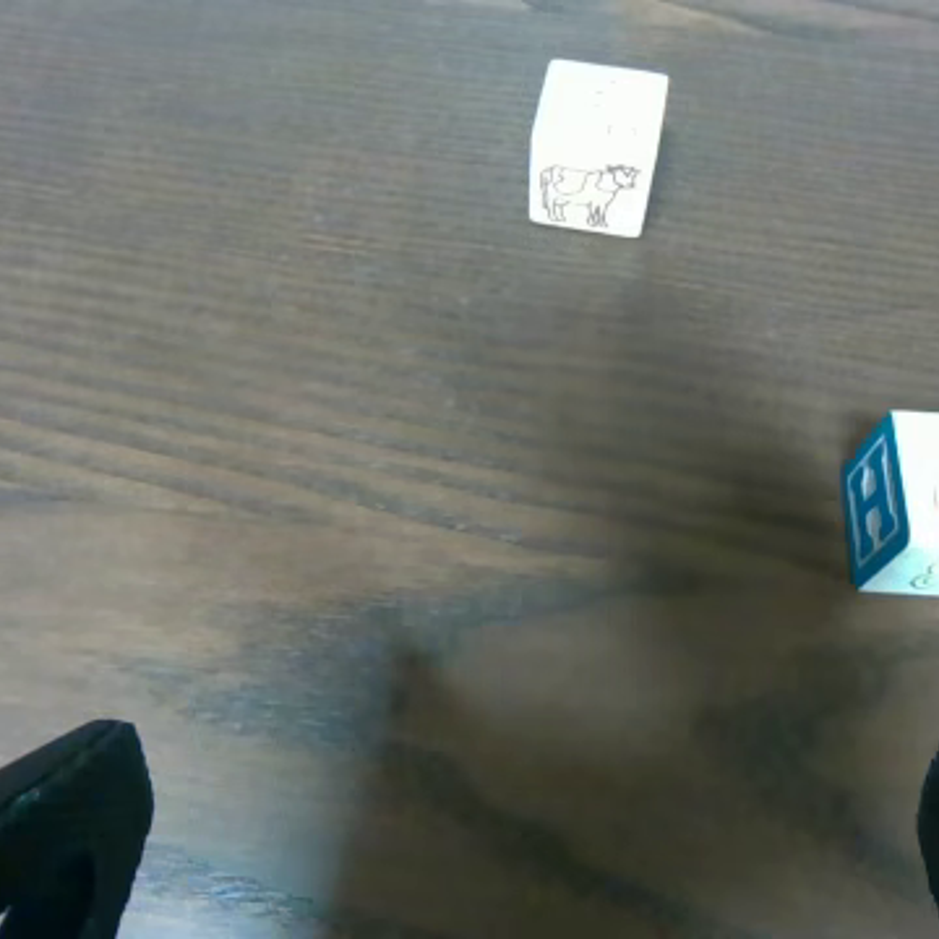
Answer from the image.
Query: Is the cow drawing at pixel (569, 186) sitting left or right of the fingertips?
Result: Confirmed: right.
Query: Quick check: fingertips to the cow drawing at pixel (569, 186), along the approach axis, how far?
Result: Around 15.3 centimeters forward.
